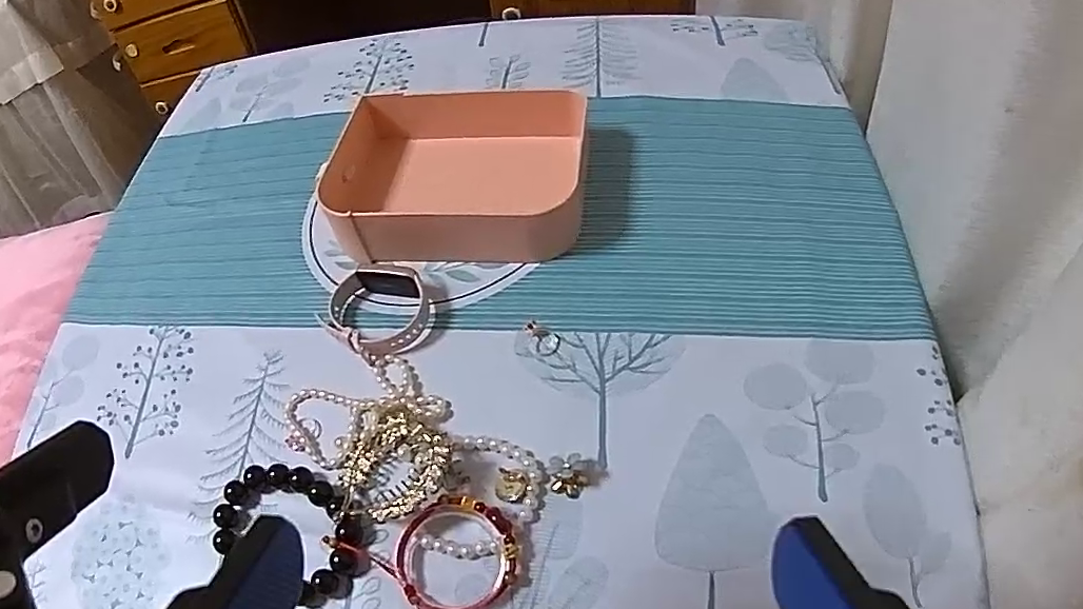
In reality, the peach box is 7.3 inches wide.
